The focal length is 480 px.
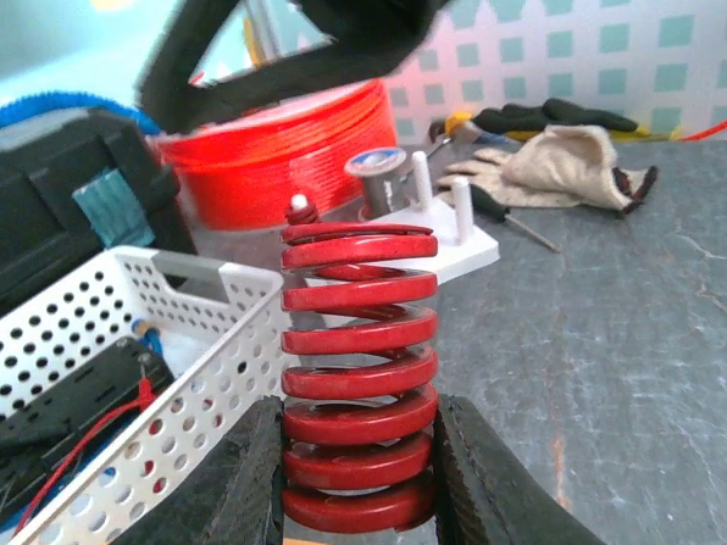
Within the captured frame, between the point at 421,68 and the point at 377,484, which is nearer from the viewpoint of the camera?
the point at 377,484

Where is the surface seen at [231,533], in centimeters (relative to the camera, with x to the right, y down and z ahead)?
(-1.6, 3.1, 5.6)

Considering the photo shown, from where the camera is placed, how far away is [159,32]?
680mm

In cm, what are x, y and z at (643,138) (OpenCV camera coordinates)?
(36.1, -17.3, 60.6)

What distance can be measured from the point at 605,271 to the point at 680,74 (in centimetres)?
34.9

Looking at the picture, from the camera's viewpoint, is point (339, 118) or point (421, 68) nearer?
point (339, 118)

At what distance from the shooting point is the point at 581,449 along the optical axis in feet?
0.85

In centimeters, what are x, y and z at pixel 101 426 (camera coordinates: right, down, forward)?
(-18.3, 10.7, 32.8)

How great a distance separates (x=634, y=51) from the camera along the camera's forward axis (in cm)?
56.5

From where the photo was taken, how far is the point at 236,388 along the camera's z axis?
0.953 ft

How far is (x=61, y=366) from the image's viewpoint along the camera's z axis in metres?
0.40

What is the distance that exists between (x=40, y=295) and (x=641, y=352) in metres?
0.45

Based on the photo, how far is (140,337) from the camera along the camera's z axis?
0.44 metres

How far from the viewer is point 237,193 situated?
0.54 meters

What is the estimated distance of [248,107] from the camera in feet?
0.51

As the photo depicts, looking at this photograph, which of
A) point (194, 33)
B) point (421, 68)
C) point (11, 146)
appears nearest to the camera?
point (194, 33)

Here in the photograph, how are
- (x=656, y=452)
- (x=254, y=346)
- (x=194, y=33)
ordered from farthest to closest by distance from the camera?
(x=254, y=346) → (x=656, y=452) → (x=194, y=33)

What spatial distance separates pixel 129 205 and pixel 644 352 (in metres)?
0.43

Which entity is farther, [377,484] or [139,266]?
[139,266]

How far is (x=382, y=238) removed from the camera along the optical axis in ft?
0.30

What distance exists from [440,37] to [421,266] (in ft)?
1.31

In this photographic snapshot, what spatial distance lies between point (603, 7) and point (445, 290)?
0.41 meters

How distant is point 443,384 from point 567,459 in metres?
0.09
